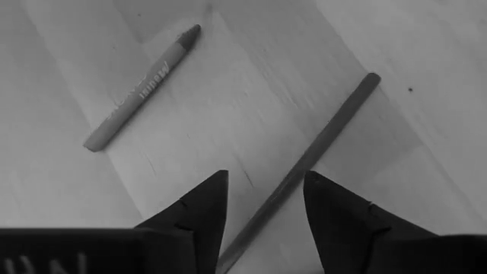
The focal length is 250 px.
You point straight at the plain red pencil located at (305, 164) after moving 20 mm right and 0 mm up.
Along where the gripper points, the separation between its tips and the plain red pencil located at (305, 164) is 17 mm.
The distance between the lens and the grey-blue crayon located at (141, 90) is 135 mm.
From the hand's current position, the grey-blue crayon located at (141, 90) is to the left.
